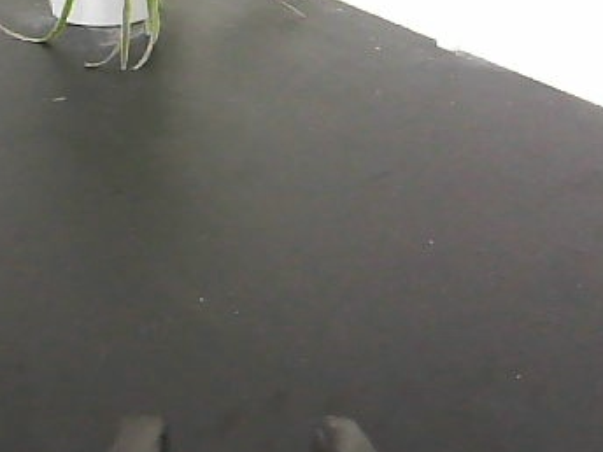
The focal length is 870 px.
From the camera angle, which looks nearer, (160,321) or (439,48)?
(160,321)

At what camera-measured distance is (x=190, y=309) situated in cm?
60.8

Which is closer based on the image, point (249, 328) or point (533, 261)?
point (249, 328)

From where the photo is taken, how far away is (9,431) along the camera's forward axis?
0.494 meters

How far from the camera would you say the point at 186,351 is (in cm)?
56.8

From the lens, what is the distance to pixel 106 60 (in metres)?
1.023

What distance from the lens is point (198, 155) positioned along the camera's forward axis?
2.699 ft

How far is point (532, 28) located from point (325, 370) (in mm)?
624

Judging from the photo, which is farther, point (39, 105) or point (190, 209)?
point (39, 105)

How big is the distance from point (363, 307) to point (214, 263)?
0.396ft

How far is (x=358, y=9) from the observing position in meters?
1.245

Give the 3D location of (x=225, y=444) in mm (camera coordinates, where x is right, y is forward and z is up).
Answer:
(-44, 497, -127)

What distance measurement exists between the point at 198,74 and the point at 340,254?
40.1 cm

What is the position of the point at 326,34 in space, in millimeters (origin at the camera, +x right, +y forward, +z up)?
(32, 1137, 247)

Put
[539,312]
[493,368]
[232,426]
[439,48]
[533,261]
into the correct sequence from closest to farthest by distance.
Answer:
[232,426], [493,368], [539,312], [533,261], [439,48]

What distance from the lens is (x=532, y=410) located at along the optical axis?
54.1 cm

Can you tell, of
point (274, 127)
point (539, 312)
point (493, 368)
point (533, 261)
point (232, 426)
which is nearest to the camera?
point (232, 426)

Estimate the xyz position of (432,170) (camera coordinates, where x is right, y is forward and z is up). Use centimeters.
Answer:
(12.0, 81.8, 5.1)

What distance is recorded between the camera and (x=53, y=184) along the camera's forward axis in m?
0.758

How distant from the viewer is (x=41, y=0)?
121.2 centimetres

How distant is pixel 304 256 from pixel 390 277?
6.8 cm

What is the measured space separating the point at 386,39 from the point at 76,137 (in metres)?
0.465

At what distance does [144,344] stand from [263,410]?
10.0 cm
